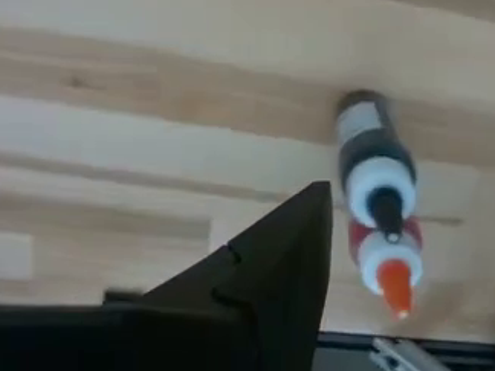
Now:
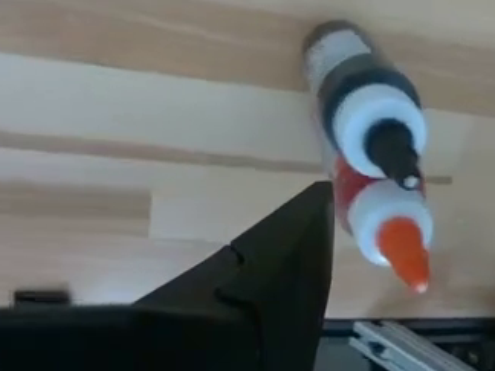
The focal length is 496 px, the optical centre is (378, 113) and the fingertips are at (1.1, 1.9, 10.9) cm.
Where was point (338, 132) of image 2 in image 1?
[349, 191]
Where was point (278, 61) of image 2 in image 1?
[316, 121]
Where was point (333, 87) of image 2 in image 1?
[349, 155]
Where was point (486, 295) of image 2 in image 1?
[494, 322]
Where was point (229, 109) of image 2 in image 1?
[276, 157]
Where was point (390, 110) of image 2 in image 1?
[388, 180]
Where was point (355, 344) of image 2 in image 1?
[374, 357]
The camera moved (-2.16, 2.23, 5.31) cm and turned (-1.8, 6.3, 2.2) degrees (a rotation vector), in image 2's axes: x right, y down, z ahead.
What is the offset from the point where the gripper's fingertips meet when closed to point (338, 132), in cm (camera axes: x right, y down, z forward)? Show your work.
Match in image 1: (349, 191)
Lens distortion: small
Corrected for the turn = (349, 191) rotated by (1.8, -6.3, -2.2) degrees = (297, 178)
Parallax in y = 178 − 132 = 46 px
Pixels from centre = 178 − 113 = 65 px
Depth = (focal length × move down − pixels from centre × move ahead) ÷ parallax = (496 × 2.23 − 65 × 5.31) ÷ 46 = (1106.08 − 345.15) ÷ 46 = 760.93 ÷ 46 = 16.5 cm
Right of the camera = (x − centre x) × depth ÷ focal length = (338 − 378) × 16.5 ÷ 496 = -1.3 cm
Down from the camera = (y − centre y) × depth ÷ focal length = (132 − 113) × 16.5 ÷ 496 = 0.6 cm
Offset = (right, down, depth) − fingertips = (-1.3, 0.6, 16.5) − (1.1, 1.9, 10.9) = (-2.4, -1.3, 5.6) cm
Would closing now pinch that exact spot? no
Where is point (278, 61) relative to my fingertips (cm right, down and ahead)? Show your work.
Match in image 1: (316, 121)
Lens distortion: small
Corrected for the turn = (316, 121) rotated by (1.8, -6.3, -2.2) degrees = (260, 109)
Parallax in y = 109 − 61 = 48 px
Pixels from centre = 109 − 113 = -4 px
Depth = (focal length × move down − pixels from centre × move ahead) ÷ parallax = (496 × 2.23 − (-4) × 5.31) ÷ 48 = (1106.08 − (-21.24)) ÷ 48 = 1127.32 ÷ 48 = 23.5 cm
Right of the camera = (x − centre x) × depth ÷ focal length = (278 − 378) × 23.5 ÷ 496 = -4.7 cm
Down from the camera = (y − centre y) × depth ÷ focal length = (61 − 113) × 23.5 ÷ 496 = -2.5 cm
Offset = (right, down, depth) − fingertips = (-4.7, -2.5, 23.5) − (1.1, 1.9, 10.9) = (-5.8, -4.4, 12.6) cm
Would closing now pinch that exact spot? no
